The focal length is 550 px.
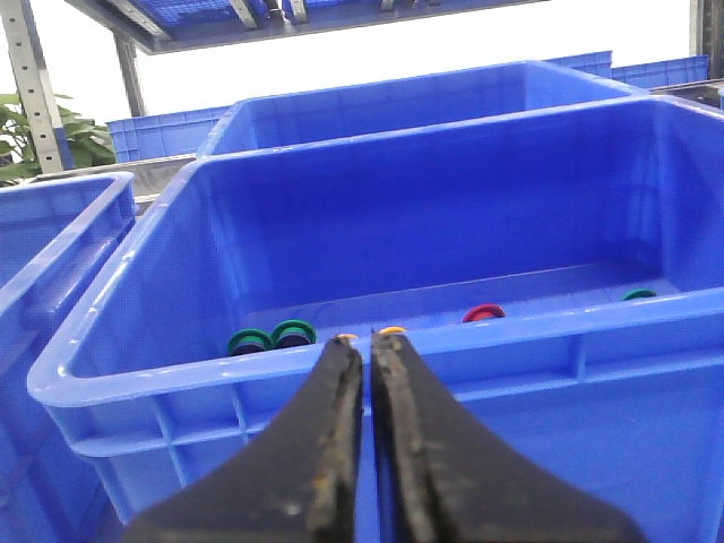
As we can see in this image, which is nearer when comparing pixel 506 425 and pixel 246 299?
pixel 506 425

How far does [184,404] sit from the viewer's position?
0.212 m

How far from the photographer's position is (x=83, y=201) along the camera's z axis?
0.490 metres

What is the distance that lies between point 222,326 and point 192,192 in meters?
0.114

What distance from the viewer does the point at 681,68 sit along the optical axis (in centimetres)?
186.3

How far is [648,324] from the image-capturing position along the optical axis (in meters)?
0.211

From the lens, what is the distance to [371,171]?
1.635 ft

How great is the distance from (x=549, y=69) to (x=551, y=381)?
58.4 cm

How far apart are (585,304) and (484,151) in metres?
0.163

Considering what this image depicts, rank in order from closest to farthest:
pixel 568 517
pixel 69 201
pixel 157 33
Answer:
1. pixel 568 517
2. pixel 69 201
3. pixel 157 33

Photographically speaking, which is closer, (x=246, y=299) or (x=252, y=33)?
(x=246, y=299)

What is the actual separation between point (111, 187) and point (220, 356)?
0.533 feet

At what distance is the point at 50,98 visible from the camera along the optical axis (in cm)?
127.1

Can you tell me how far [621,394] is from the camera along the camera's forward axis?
0.758 feet

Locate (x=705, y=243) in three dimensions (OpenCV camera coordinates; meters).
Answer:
(0.275, -0.002, 0.450)

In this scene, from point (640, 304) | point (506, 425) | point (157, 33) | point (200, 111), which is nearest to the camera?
point (640, 304)

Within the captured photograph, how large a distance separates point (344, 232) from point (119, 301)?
0.264 metres

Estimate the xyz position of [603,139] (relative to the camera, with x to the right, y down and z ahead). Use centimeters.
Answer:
(21.6, -9.6, 50.2)

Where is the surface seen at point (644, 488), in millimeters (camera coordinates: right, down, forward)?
(130, 112, 258)

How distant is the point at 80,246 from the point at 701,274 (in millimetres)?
473

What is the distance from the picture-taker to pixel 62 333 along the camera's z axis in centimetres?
24.6

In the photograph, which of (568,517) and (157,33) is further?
(157,33)

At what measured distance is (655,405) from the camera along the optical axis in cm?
23.6
